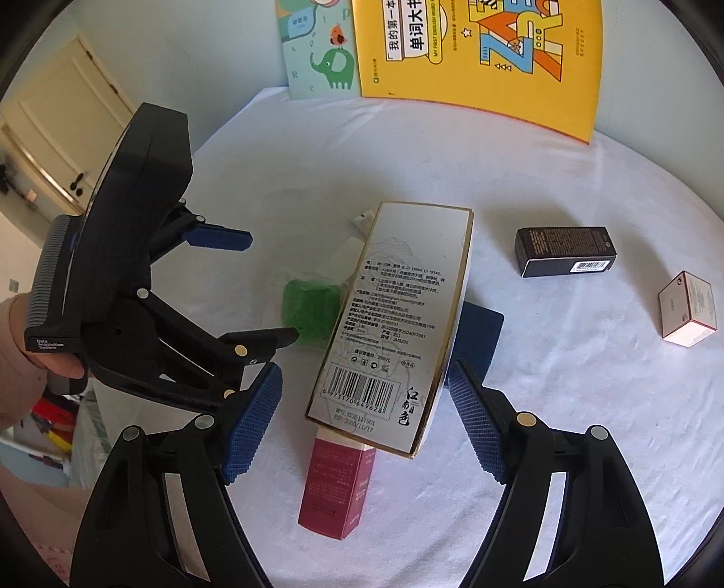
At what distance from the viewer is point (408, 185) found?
0.222 m

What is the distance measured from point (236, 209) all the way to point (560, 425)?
34.5 centimetres

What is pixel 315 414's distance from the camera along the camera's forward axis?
0.353 ft

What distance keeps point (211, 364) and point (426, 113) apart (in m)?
0.325

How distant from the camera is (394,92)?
11.70 inches

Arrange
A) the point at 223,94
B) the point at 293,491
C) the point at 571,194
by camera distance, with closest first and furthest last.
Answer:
the point at 293,491 < the point at 571,194 < the point at 223,94

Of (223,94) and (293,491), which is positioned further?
(223,94)

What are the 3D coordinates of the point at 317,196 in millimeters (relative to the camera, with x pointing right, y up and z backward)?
(-45, 92, -245)

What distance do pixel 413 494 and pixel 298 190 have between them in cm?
27.0

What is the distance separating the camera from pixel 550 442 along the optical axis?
5.7 centimetres

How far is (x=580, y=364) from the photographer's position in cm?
12.6

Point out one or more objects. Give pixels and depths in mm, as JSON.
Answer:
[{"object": "dark blue box", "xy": [480, 339], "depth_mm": 133}, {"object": "long white box", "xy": [394, 317], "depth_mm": 104}, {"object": "pink carton", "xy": [337, 484], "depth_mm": 111}]

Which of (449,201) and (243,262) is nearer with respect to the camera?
(449,201)

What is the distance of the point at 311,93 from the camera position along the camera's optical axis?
372 millimetres

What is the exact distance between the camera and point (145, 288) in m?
0.101

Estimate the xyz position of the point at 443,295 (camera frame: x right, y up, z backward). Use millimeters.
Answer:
(30, 0, -105)

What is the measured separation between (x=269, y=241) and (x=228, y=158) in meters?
0.235

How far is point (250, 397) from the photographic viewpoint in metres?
0.082
